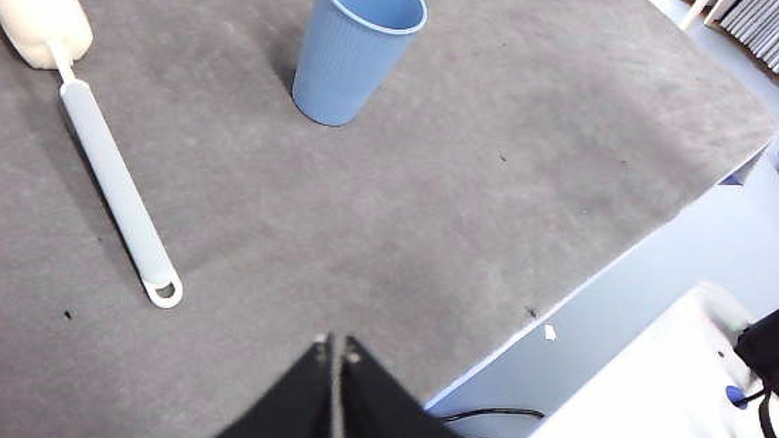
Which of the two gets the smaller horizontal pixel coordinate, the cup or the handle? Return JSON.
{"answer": "the handle"}
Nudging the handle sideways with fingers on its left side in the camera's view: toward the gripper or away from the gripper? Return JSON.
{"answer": "toward the gripper"}
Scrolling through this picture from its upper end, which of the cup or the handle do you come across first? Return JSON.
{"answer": "the cup"}
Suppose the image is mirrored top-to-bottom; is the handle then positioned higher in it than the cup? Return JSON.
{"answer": "yes"}
